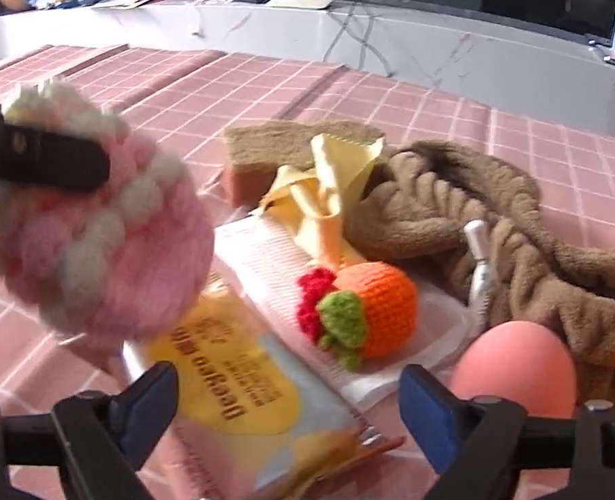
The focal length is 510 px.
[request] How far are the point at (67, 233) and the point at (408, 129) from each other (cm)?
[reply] Approximately 36.0cm.
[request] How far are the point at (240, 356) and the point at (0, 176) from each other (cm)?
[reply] Approximately 10.8cm.
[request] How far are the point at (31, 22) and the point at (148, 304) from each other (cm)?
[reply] Approximately 213.0cm.
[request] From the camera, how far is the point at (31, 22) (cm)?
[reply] It's 173.2cm away.
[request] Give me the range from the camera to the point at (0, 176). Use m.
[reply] Looks like 0.120m.
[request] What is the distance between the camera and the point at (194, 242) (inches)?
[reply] It's about 7.0in away.
